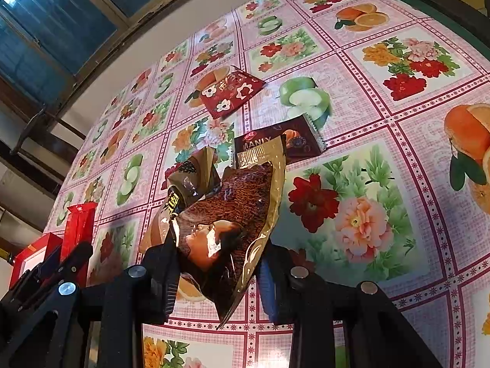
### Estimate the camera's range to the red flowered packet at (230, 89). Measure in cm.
26.3cm

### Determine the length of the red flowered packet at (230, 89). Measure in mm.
66mm

